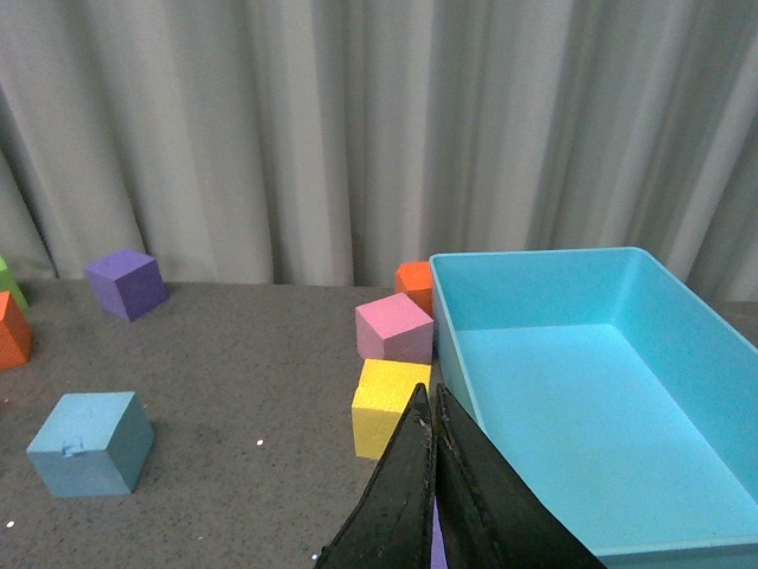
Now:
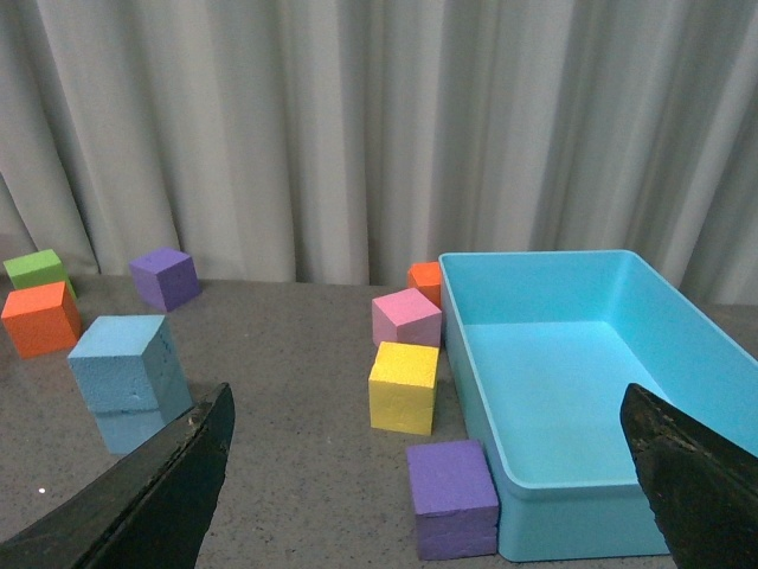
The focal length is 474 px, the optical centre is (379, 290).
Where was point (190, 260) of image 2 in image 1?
[153, 263]
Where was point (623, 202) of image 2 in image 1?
[629, 192]
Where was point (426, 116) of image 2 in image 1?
[413, 100]
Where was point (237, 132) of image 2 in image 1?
[201, 119]
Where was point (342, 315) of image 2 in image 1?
[324, 322]
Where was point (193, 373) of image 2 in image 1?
[156, 395]
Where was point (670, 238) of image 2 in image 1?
[678, 231]
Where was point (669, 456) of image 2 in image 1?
on the gripper
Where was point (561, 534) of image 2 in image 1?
out of view
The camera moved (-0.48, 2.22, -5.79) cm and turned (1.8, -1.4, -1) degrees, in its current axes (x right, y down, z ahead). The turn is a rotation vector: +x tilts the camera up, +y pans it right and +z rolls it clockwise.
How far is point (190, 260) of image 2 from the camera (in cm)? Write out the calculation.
Match in image 1: (153, 263)
Lens distortion: small
Without the rotation = (153, 263) rotated by (-1.8, 1.4, 1) degrees = (168, 274)
Parallax in x = 168 - 190 = -22 px
Pixels from centre = 168 - 379 = -211 px
Depth = (focal length * move right - pixels from centre * move ahead) / parallax = (474 * (-0.48) - (-211) * (-5.79)) / (-22) = (-227.52 - 1221.69) / (-22) = -1449.21 / (-22) = 65.9 cm
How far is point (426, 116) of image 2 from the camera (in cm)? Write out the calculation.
Match in image 1: (413, 100)
Lens distortion: small
Without the rotation = (413, 100) rotated by (-1.8, 1.4, 1) degrees = (427, 117)
Parallax in x = 427 - 426 = 1 px, too small to triangulate
Depth by eye ~ 60.9 cm
